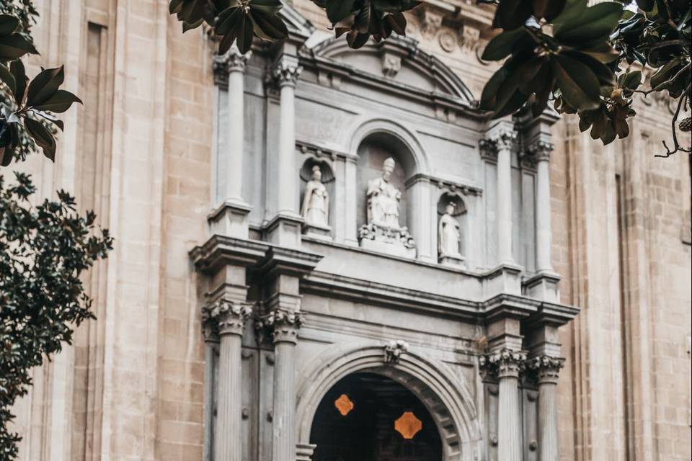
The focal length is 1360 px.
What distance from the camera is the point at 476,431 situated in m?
21.0

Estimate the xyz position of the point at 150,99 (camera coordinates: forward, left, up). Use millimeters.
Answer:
(19578, 2826, 1889)

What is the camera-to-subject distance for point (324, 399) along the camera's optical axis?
22.7 metres

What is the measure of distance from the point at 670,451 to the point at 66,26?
496 inches

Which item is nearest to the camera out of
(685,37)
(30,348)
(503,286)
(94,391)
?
(685,37)

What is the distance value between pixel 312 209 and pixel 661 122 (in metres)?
8.16

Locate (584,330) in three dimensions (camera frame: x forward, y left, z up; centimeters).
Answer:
(2306, -406, -170)

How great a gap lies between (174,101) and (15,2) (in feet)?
9.70

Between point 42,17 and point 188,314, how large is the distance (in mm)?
4651

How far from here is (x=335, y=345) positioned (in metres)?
20.1

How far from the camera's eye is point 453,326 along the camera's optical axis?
2128 cm

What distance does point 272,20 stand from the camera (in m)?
6.38

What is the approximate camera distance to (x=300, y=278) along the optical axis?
63.6 feet

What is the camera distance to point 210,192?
1980 centimetres

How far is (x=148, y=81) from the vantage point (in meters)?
19.6

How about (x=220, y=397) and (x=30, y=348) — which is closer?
(x=30, y=348)

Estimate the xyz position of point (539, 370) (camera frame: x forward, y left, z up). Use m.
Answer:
(21.47, -3.06, -2.22)

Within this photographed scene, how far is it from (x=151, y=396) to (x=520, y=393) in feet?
20.6

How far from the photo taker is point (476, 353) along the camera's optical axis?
21375 mm

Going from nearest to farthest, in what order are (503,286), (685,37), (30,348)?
(685,37)
(30,348)
(503,286)

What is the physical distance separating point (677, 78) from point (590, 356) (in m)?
16.1

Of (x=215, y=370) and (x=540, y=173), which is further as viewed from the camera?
(x=540, y=173)

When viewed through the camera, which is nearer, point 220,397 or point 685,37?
point 685,37
